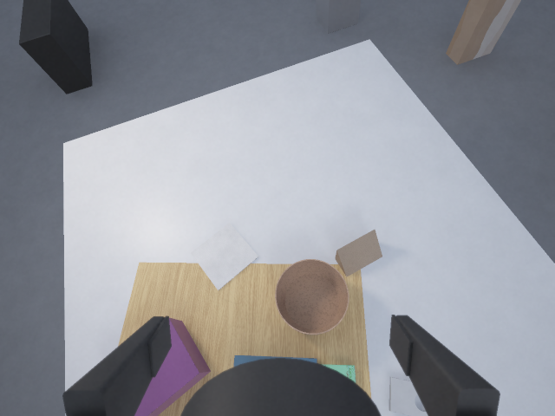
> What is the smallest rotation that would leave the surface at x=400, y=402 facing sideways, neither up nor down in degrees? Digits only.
90
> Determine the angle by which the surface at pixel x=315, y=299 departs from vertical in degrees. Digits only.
90
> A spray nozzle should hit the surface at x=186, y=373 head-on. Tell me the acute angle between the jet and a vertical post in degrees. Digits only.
0
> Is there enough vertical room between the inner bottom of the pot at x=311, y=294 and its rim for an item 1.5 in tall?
Yes
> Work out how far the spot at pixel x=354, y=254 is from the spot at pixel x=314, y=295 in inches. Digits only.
3.7
